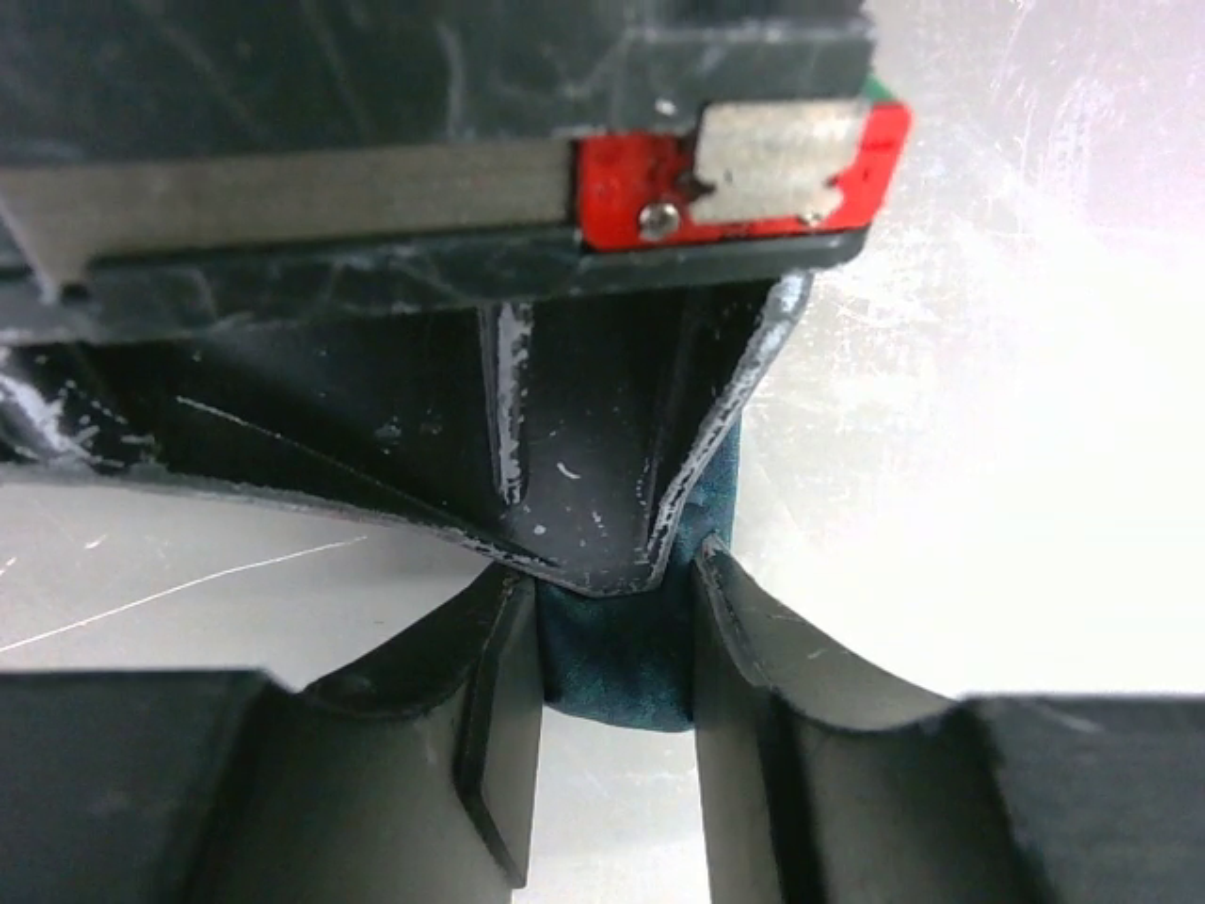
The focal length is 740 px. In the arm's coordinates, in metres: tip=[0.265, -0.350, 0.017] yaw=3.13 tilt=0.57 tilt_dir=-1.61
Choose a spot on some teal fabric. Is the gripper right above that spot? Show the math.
Teal fabric: pixel (616, 658)
Going straight down, the gripper lands at: (616, 547)
Gap right in the picture ≈ 0.000 m
Gap up in the picture ≈ -0.014 m
Picture right, in the arm's axes = (cos(yaw), sin(yaw)) = (cos(3.13), sin(3.13)) = (-1.000, 0.012)
Picture up, in the arm's axes = (-sin(yaw), cos(yaw)) = (-0.012, -1.000)
Move = gap right × picture right + gap up × picture up = 0.000 × (-1.000, 0.012) + (-0.014) × (-0.012, -1.000) = (0.000, 0.014) m
Target = tip + move = (0.265, -0.350) + (0.000, 0.014) = (0.265, -0.336) m
Distance to move = √(0.000² + 0.014²) = 0.014 m
Lined up (within 0.02 m)? 0.014 < 0.02, so yes
